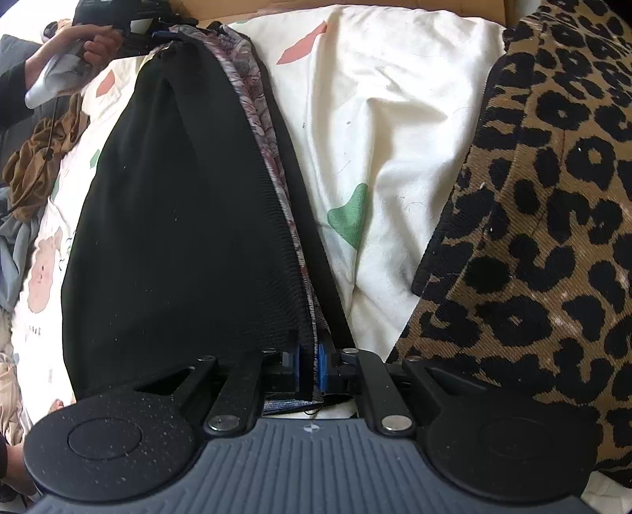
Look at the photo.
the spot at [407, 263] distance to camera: 16 cm
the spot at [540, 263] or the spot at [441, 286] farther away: the spot at [441, 286]
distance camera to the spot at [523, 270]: 8 cm
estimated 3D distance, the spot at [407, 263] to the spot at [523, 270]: 8 cm
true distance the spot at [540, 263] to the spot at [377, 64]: 22 cm
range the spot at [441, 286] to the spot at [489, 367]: 4 cm
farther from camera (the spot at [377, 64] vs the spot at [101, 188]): the spot at [101, 188]
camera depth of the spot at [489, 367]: 10 cm
